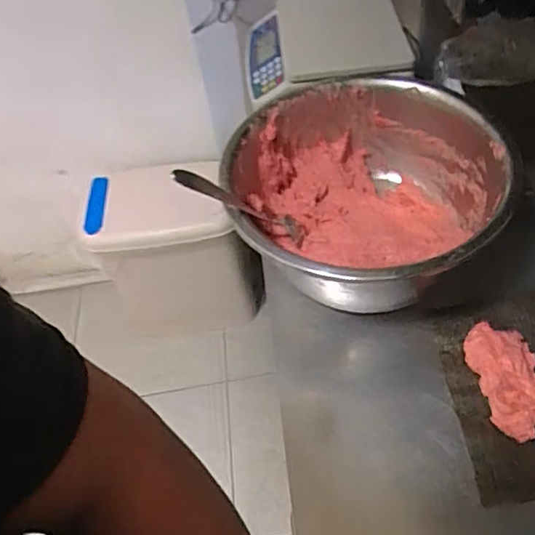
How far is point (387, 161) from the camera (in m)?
0.552
